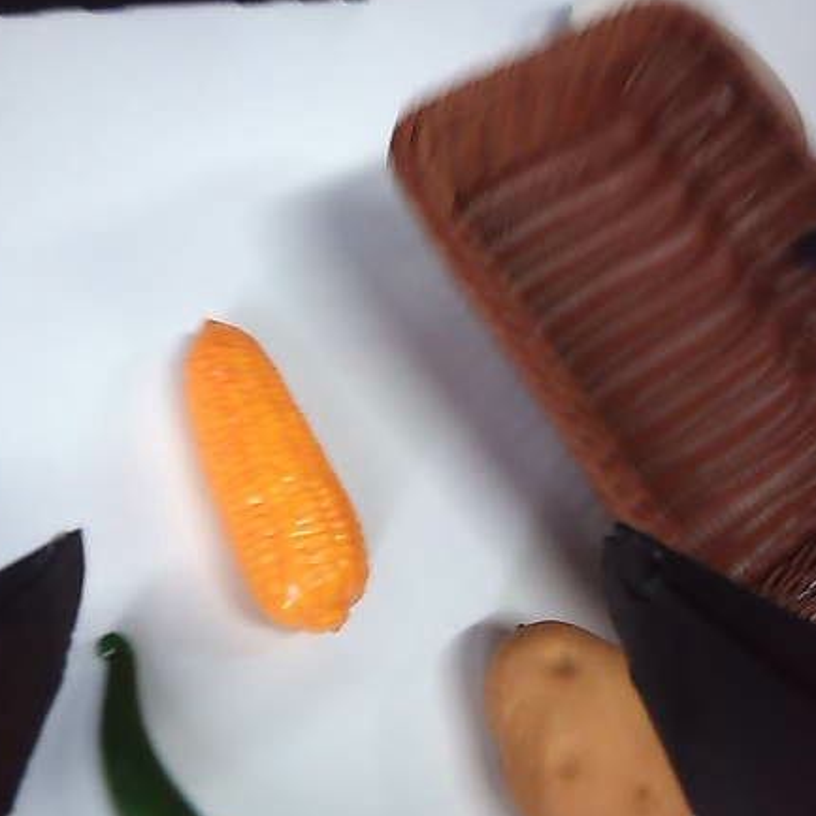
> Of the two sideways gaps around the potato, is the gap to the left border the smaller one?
no
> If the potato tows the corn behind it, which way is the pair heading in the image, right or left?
right
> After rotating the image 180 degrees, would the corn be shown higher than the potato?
no
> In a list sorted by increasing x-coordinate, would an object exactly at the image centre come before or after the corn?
after
